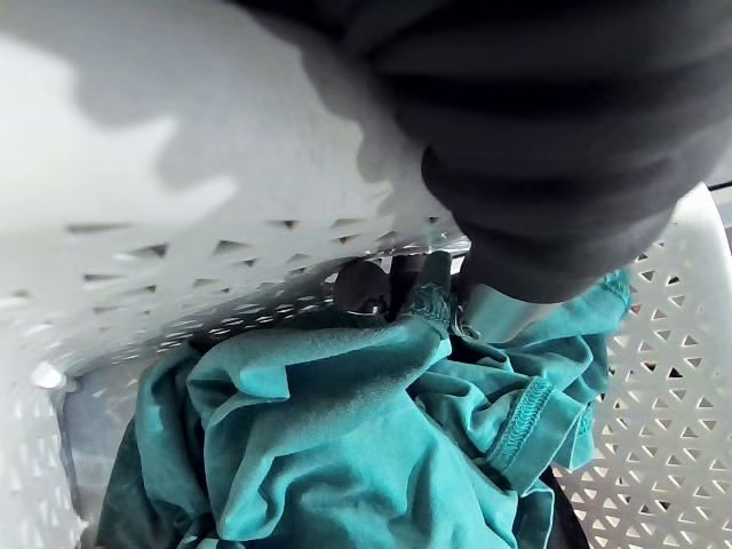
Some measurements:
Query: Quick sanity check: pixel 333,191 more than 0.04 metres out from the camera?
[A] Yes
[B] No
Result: A
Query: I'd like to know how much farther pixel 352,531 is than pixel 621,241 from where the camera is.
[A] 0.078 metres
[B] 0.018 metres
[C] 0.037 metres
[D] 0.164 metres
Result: C
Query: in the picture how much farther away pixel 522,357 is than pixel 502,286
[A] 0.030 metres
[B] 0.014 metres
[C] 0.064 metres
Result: C
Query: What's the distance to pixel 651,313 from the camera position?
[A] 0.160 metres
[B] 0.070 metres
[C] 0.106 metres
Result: A
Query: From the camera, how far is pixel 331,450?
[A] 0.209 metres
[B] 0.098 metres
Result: B
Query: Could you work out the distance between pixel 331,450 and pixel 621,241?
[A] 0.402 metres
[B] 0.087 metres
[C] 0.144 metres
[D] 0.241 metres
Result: B
